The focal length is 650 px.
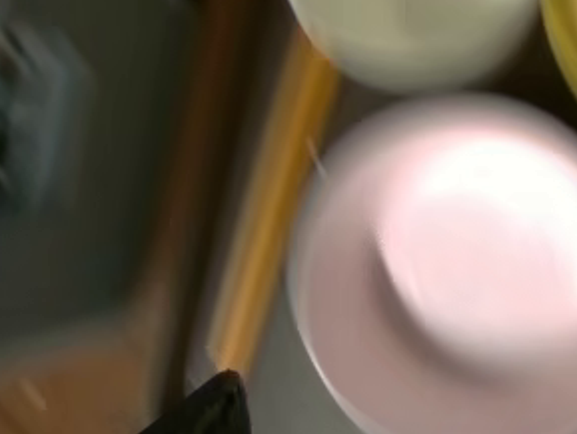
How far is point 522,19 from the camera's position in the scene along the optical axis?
0.23 metres

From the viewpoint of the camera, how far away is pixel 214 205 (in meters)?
0.29

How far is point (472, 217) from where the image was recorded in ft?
0.81

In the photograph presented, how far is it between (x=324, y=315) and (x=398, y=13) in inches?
4.73

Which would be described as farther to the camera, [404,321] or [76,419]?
[76,419]

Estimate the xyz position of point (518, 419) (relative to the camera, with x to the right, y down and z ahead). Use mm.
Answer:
(80, 71, 218)

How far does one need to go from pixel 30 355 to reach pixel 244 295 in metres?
0.08

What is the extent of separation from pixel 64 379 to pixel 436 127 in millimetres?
223

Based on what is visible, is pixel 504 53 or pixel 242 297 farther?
pixel 242 297

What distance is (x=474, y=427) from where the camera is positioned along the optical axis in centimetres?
22.3

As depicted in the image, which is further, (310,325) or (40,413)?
(40,413)

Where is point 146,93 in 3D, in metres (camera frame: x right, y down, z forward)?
(-0.058, -0.053, 0.290)

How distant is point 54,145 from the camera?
0.26 meters

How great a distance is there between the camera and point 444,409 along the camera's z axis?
234 millimetres

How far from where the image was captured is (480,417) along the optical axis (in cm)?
22.7

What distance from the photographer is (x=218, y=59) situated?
28.8cm

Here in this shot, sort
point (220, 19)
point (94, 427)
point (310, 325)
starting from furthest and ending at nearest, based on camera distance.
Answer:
1. point (94, 427)
2. point (220, 19)
3. point (310, 325)

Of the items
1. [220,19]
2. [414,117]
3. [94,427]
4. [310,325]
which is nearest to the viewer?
[310,325]

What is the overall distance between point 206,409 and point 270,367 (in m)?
0.21

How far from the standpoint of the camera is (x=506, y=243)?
0.801 ft

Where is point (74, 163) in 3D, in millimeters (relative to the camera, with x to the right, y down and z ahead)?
(-80, -21, 270)

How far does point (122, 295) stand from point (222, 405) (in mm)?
237

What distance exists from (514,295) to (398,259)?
1.93 inches
